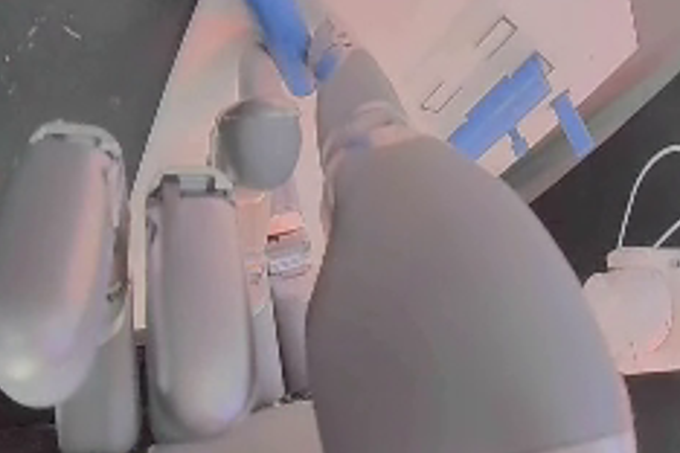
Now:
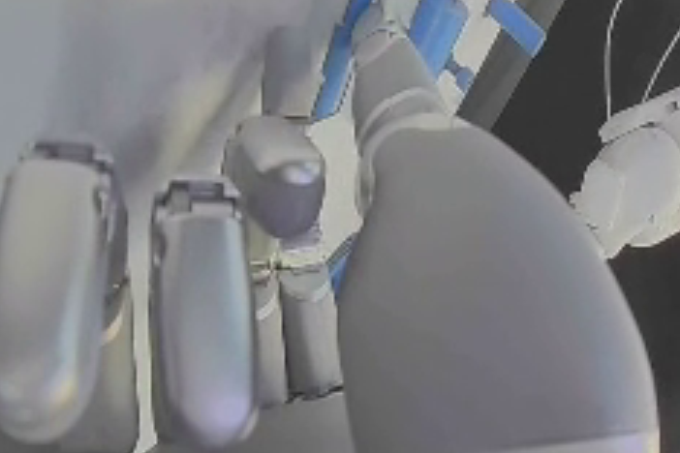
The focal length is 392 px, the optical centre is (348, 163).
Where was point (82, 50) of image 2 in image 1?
out of view
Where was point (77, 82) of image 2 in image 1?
out of view
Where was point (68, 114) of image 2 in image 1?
out of view
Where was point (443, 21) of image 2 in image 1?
[528, 90]
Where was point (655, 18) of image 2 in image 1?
out of view
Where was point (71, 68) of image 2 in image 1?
out of view
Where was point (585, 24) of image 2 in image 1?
[619, 167]
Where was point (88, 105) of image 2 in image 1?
out of view
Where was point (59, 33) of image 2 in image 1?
out of view
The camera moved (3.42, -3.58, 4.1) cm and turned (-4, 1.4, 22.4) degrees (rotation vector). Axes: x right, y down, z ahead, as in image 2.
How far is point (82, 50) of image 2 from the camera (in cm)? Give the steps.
Same point in image 1: out of view, so can't triangulate
Depth ≈ 7.7 cm
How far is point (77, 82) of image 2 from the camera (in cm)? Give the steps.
Same point in image 1: out of view, so can't triangulate
Depth ≈ 7.9 cm
